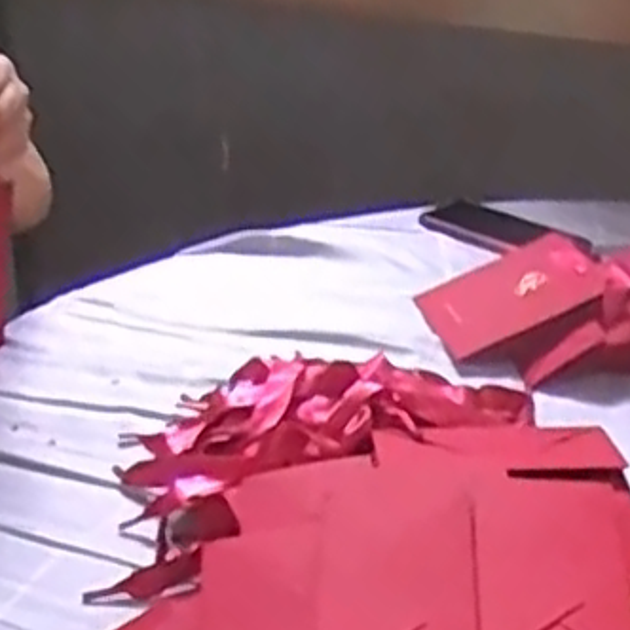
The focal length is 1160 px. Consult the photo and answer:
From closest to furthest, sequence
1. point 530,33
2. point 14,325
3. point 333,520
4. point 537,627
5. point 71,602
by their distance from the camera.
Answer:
point 537,627, point 333,520, point 71,602, point 14,325, point 530,33

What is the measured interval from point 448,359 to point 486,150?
65.2cm

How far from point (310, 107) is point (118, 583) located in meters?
0.971

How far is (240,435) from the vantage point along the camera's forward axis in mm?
729

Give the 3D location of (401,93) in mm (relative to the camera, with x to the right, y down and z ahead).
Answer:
(112, -283, 1502)

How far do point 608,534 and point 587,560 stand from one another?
1.15 inches

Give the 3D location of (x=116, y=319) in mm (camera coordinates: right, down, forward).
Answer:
(-165, 5, 992)

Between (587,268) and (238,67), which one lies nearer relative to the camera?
(587,268)

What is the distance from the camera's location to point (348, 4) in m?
1.442

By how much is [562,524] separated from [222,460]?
0.241 metres

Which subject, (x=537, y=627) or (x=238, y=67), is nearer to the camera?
(x=537, y=627)

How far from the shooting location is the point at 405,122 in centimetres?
151.6

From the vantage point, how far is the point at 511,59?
4.792 ft

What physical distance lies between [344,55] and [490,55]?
184 millimetres

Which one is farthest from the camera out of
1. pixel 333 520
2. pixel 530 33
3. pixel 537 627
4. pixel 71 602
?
pixel 530 33

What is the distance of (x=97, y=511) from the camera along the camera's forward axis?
28.21 inches

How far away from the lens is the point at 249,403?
2.431 feet

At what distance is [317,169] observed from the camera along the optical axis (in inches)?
60.59

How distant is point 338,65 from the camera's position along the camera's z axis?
1494mm

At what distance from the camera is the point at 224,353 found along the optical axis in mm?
906

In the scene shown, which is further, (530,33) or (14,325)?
(530,33)

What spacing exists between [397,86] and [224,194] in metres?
0.262

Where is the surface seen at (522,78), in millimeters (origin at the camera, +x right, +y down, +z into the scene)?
(262, -297, 1467)
